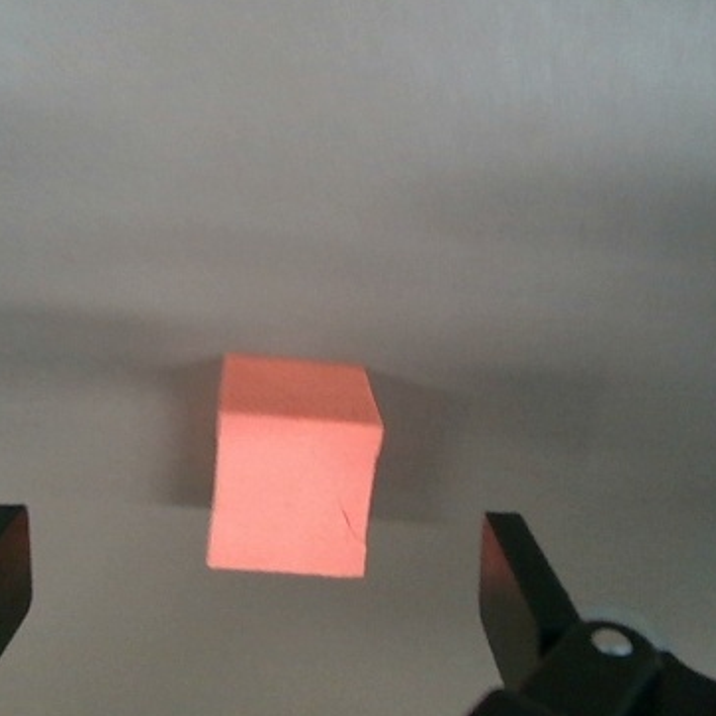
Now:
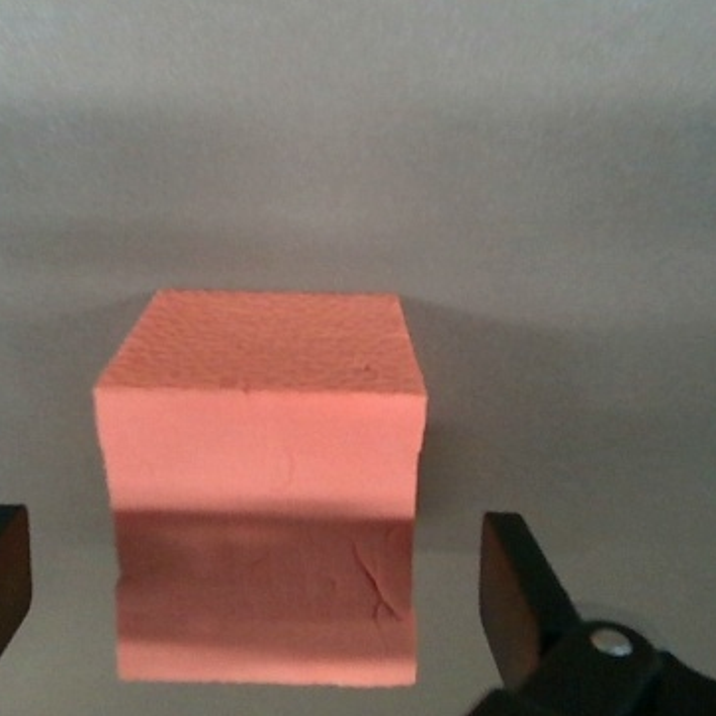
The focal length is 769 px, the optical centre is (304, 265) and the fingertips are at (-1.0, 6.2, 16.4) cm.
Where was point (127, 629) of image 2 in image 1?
[211, 540]
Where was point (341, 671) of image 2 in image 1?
[325, 567]
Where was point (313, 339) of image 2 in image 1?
[322, 393]
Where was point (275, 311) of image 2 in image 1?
[298, 375]
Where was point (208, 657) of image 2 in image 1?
[254, 557]
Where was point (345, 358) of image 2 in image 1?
[340, 404]
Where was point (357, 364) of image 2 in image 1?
[346, 407]
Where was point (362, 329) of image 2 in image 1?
[347, 387]
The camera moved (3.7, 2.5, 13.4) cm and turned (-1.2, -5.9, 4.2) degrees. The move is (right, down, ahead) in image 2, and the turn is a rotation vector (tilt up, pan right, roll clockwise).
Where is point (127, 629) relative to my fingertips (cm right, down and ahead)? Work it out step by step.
In image 1: (211, 540)
Lens distortion: small
Without the rotation = (211, 540) rotated by (1.2, 5.9, -4.2) degrees = (310, 524)
Parallax in x = 310 - 127 = 183 px
Pixels from centre = 310 - 304 = 6 px
Depth = (focal length * move right - pixels from centre * move ahead) / parallax = (769 * 3.7 - 6 * 13.4) / 183 = (2845.3 - 80.4) / 183 = 2764.9 / 183 = 15.1 cm
Right of the camera = (x - centre x) * depth / focal length = (127 - 304) * 15.1 / 769 = -3.5 cm
Down from the camera = (y - centre y) * depth / focal length = (629 - 265) * 15.1 / 769 = 7.1 cm
From the fingertips = (right, down, depth) - fingertips = (-3.5, 7.1, 15.1) - (-1.0, 6.2, 16.4) = (-2.5, 0.9, -1.3) cm
Between the fingers? maybe
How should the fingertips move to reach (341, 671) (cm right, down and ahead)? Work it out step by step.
In image 1: (325, 567)
Lens distortion: small
Without the rotation = (325, 567) rotated by (1.2, 5.9, -4.2) degrees = (426, 546)
Parallax in y = 546 - 671 = -125 px
Pixels from centre = 546 - 265 = 281 px
Depth = (focal length * move down - pixels from centre * move ahead) / parallax = (769 * 2.5 - 281 * 13.4) / (-125) = (1922.5 - 3765.4) / (-125) = -1842.9 / (-125) = 14.7 cm
Right of the camera = (x - centre x) * depth / focal length = (341 - 304) * 14.7 / 769 = 0.7 cm
Down from the camera = (y - centre y) * depth / focal length = (671 - 265) * 14.7 / 769 = 7.8 cm
From the fingertips = (right, down, depth) - fingertips = (0.7, 7.8, 14.7) - (-1.0, 6.2, 16.4) = (1.7, 1.6, -1.7) cm
Between the fingers? maybe
